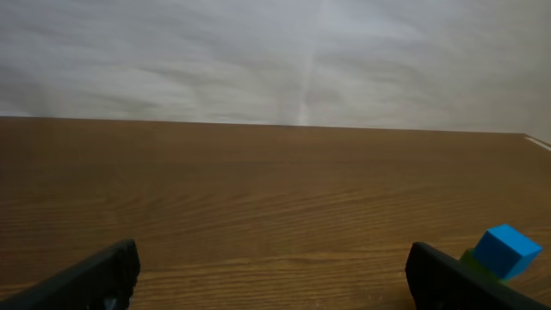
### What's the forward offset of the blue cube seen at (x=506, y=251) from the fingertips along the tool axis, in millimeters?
111 millimeters.

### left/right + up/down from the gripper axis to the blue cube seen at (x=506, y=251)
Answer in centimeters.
Right 18.9 centimeters, down 9.8 centimeters.

